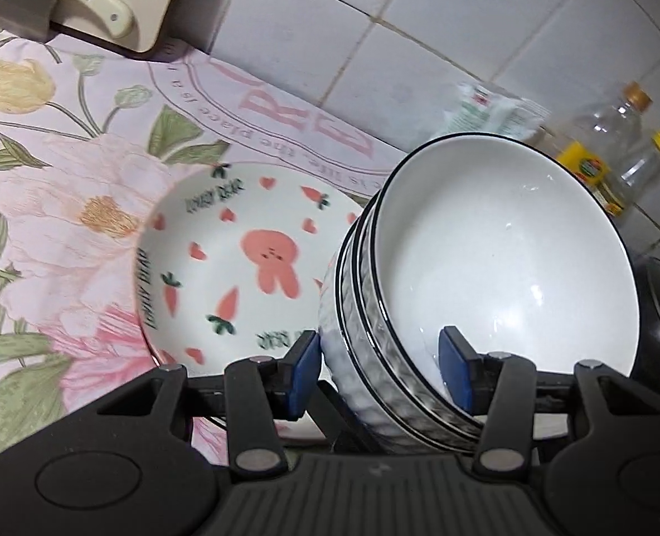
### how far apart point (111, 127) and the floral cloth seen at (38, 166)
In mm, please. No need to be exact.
About 77 millimeters

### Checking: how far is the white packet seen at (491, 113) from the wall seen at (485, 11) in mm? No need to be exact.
About 115 millimeters

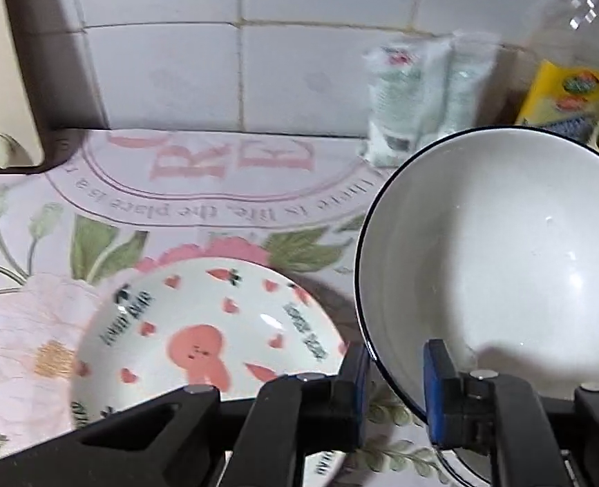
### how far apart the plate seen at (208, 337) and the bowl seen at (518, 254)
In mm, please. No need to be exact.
About 249 millimeters

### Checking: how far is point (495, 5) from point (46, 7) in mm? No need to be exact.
About 399 millimeters

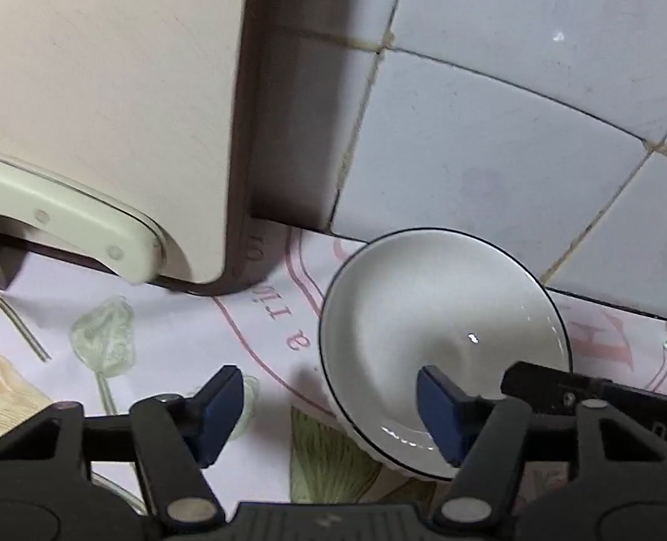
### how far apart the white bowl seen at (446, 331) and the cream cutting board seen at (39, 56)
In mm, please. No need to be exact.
About 224 millimeters

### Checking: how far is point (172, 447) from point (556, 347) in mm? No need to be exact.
About 181 millimeters

